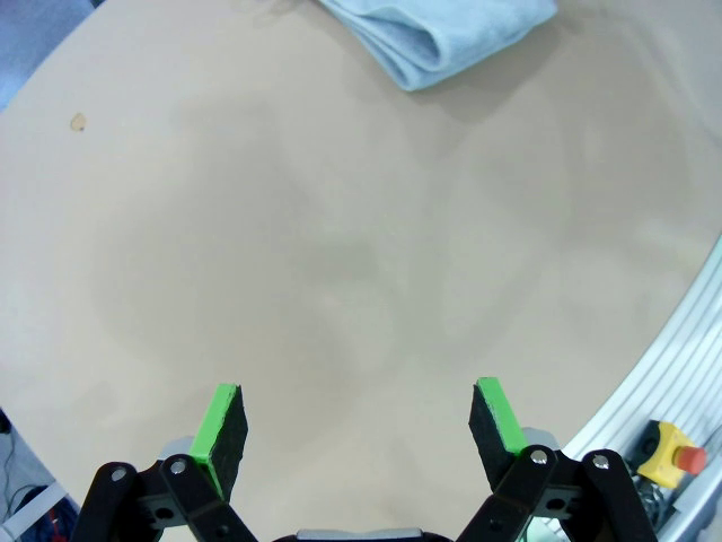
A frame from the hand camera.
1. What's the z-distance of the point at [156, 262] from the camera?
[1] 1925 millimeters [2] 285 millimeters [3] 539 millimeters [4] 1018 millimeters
[2]
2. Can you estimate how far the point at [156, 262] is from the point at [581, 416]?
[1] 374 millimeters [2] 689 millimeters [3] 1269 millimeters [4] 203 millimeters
[1]
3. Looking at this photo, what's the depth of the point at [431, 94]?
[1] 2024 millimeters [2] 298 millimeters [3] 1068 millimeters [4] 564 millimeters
[2]
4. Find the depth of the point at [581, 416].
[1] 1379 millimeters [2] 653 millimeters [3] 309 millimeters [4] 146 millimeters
[3]
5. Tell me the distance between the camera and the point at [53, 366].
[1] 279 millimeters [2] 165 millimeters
[1]
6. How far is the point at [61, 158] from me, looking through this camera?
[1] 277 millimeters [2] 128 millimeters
[1]
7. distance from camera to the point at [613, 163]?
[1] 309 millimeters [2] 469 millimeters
[1]
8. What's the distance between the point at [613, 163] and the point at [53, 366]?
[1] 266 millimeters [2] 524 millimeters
[2]
